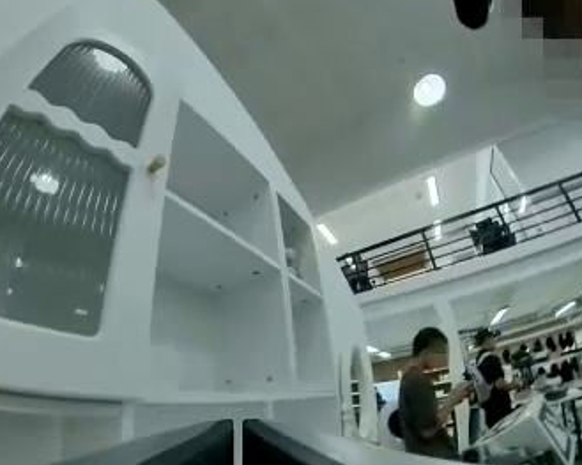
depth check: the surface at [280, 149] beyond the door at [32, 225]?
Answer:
yep
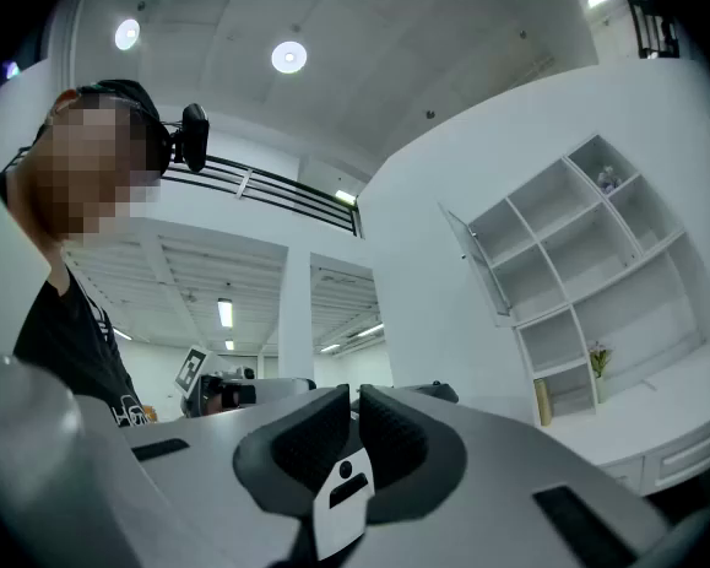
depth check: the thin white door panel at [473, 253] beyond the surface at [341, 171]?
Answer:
nope
